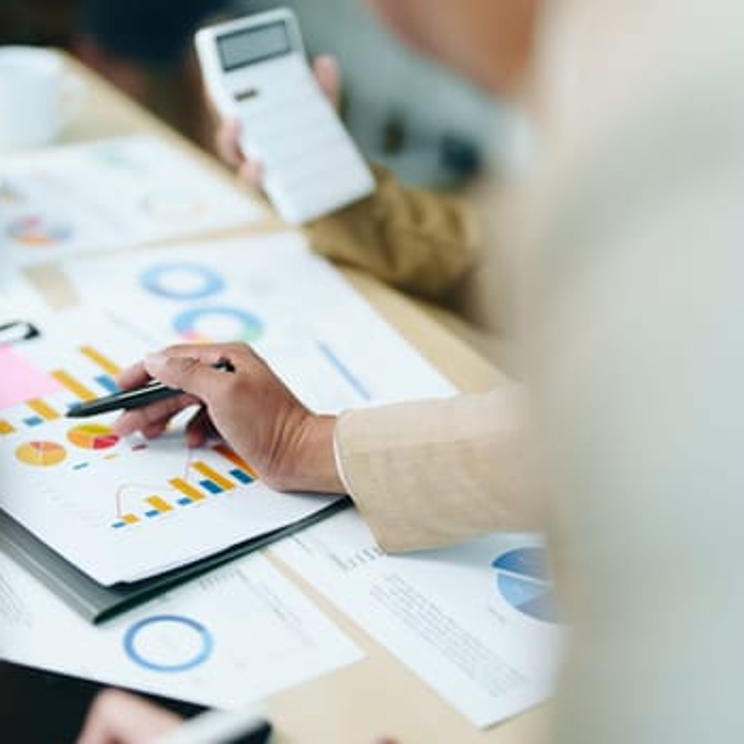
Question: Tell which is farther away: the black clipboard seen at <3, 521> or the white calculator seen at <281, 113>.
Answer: white calculator

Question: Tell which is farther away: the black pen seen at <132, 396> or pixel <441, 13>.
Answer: black pen seen at <132, 396>

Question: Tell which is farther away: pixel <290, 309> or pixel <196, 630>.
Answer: pixel <290, 309>

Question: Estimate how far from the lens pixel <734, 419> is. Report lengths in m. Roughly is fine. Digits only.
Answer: 0.8

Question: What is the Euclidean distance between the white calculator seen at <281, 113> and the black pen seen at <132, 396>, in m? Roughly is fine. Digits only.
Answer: 0.4

